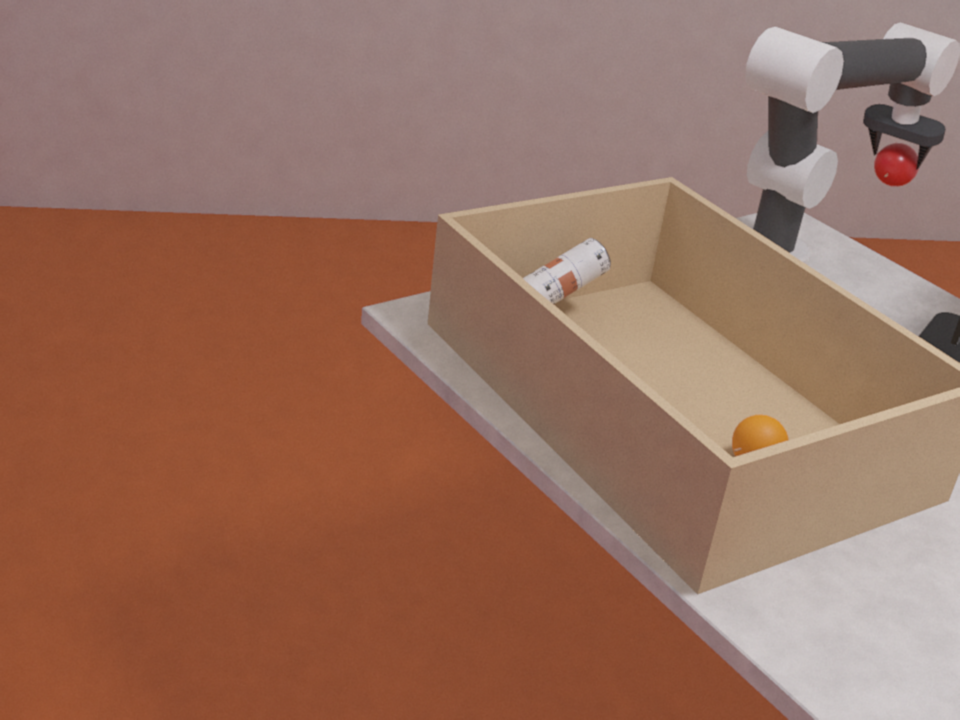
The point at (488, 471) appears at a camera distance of 3.0 m.
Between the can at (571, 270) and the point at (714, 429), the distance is 0.3 m.
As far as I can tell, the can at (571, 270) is 1.7 m from the camera.
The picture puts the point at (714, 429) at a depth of 1.6 m.
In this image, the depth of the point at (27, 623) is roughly 2.5 m.
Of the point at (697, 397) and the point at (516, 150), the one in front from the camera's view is the point at (697, 397).
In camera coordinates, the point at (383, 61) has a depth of 3.8 m.
